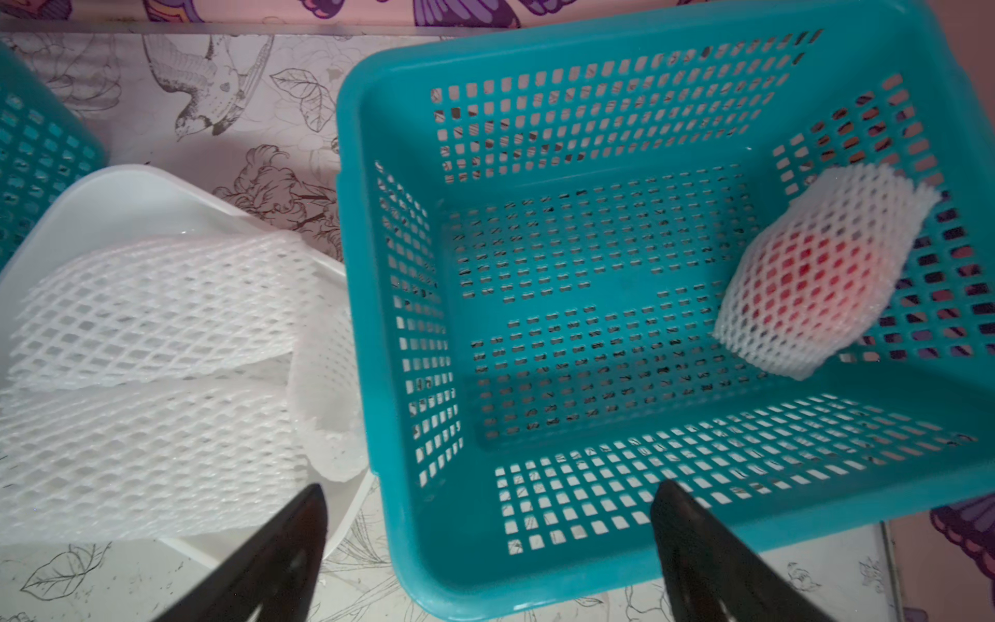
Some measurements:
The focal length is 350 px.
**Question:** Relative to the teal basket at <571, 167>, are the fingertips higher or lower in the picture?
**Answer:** Lower

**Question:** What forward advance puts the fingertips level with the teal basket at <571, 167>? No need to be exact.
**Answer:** 0.24m

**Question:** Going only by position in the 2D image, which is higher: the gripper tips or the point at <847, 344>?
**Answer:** The point at <847, 344>

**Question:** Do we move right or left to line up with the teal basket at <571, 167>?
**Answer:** Right

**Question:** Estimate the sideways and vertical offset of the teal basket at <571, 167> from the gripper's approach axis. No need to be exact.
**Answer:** Right by 0.06m; up by 0.05m

